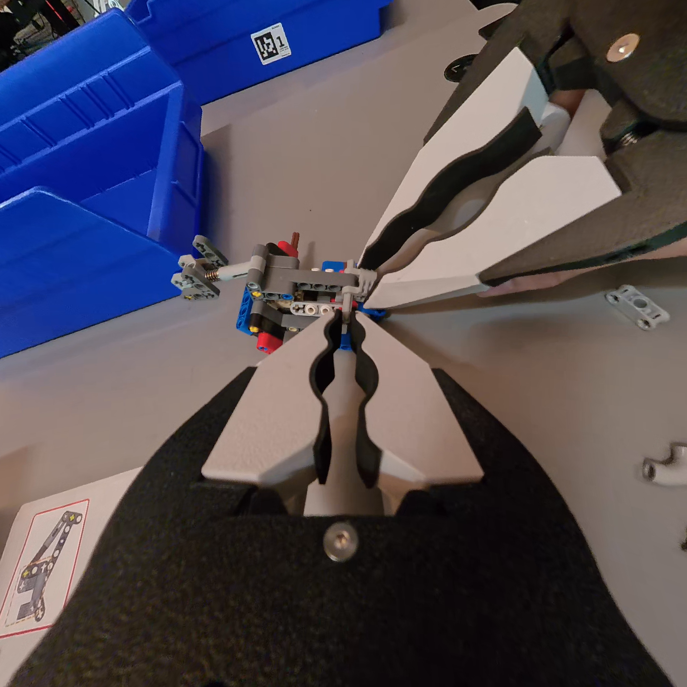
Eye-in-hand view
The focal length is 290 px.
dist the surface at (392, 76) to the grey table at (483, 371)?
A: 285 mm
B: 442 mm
A
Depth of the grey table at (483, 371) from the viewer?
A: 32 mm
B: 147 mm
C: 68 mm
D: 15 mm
B
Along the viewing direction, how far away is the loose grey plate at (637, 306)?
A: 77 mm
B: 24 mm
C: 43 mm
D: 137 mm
D
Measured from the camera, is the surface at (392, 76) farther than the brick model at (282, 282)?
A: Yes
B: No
A
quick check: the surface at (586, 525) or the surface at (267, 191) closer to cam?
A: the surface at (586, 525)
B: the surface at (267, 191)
A
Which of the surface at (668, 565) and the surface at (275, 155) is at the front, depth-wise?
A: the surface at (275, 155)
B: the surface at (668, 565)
B
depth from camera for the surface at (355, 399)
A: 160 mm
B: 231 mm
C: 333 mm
A
